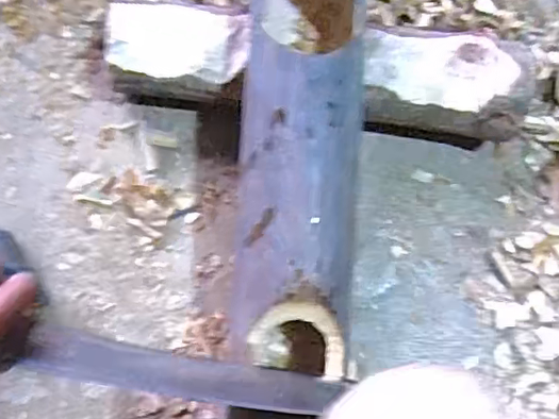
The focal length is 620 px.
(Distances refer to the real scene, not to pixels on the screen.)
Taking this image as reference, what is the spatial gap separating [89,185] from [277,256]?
0.180 meters

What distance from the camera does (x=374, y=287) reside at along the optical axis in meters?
0.479

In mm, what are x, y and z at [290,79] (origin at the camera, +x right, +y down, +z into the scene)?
(6, -79, 374)

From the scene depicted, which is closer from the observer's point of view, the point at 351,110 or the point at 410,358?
the point at 351,110

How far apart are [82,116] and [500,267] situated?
344 millimetres

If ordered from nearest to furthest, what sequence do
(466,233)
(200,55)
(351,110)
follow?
(351,110) < (200,55) < (466,233)

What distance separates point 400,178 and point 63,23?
29.1 centimetres

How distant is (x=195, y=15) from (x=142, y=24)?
3.7cm

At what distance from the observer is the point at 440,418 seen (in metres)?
0.200

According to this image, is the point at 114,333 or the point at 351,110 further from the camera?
the point at 114,333

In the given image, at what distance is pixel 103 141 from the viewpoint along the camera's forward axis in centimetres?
47.4

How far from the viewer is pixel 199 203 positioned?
474 millimetres

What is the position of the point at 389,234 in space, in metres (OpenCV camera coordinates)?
(0.086, 0.020, 0.486)

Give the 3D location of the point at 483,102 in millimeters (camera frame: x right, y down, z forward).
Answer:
(146, -77, 446)

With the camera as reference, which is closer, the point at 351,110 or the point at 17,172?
the point at 351,110

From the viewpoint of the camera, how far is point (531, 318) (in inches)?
18.82

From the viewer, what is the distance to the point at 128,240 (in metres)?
0.463

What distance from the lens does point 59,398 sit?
44.6 cm

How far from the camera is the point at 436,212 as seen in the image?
0.491m

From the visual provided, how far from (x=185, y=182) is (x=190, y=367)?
15.8 centimetres

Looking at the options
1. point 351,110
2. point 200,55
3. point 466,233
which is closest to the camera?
point 351,110

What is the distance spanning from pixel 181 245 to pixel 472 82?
0.800ft

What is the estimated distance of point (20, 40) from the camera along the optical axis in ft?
1.566
